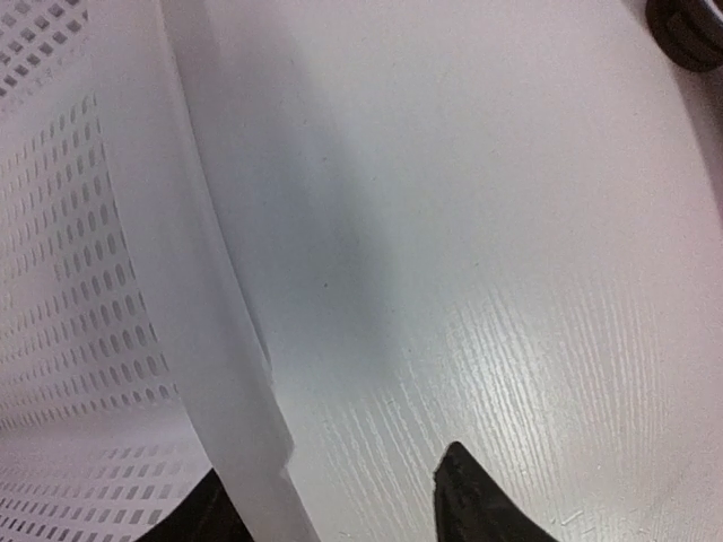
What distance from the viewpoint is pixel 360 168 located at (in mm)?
154

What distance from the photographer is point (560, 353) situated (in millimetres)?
152

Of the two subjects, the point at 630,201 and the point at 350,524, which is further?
the point at 350,524

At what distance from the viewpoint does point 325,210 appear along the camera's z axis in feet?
0.517

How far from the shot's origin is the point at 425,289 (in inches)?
6.15

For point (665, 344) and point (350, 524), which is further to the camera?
point (350, 524)

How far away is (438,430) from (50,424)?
0.238 meters

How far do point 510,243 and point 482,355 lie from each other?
4.9cm

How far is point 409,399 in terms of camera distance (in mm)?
161

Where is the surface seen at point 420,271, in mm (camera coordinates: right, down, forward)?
(28, 3, 156)

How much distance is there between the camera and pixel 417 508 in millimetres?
166

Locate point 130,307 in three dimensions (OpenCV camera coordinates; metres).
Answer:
(-0.108, 0.021, 0.166)

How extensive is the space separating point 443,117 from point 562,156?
54mm

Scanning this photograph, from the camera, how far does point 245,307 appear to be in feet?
0.541

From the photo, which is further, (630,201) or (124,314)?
(124,314)

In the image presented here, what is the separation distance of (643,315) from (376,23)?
18.2 cm

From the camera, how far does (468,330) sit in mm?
156
